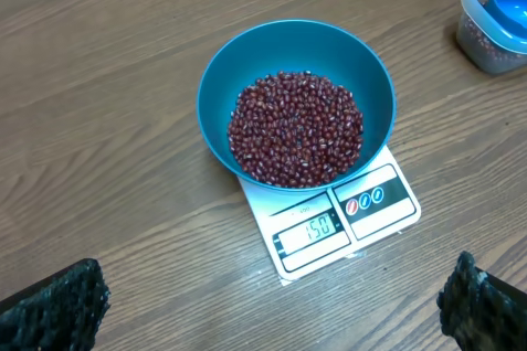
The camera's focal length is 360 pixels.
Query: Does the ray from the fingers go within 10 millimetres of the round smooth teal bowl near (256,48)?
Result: No
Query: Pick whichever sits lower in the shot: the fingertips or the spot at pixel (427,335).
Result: In the shot, the spot at pixel (427,335) appears lower than the fingertips.
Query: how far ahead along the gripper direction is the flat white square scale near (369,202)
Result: Around 223 millimetres forward.
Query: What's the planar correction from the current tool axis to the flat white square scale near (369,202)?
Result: Move 87 millimetres to the right and 125 millimetres down.
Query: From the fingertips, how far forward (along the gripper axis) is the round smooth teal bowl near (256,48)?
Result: Looks like 286 millimetres.
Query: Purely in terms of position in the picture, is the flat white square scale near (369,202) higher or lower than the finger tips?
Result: In the picture, the flat white square scale near (369,202) appears higher than the finger tips.
